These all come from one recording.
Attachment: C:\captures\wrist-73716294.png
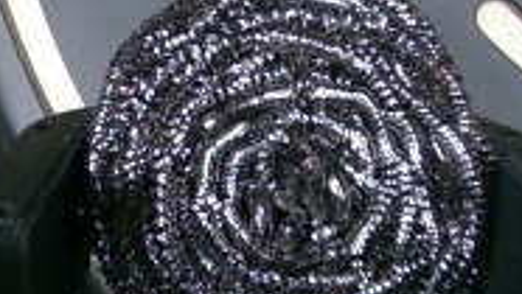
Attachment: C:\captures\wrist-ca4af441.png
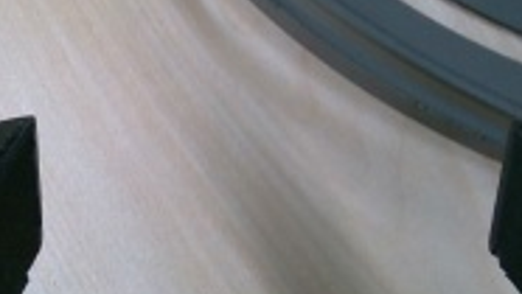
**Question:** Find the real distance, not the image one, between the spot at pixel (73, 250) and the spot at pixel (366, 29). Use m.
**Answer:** 0.098 m

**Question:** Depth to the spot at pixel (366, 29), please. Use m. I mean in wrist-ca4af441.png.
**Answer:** 0.132 m

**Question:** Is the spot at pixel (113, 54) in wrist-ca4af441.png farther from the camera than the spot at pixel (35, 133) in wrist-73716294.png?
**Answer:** yes

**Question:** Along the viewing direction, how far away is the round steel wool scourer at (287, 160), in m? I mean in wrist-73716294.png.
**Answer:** 0.068 m

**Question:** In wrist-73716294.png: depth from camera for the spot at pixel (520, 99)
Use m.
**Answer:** 0.121 m

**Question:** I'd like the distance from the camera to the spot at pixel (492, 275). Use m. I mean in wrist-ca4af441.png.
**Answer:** 0.163 m

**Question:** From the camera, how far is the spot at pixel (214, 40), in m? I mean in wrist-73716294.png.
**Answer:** 0.070 m

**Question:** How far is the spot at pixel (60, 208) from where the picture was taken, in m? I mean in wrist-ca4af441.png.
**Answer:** 0.169 m

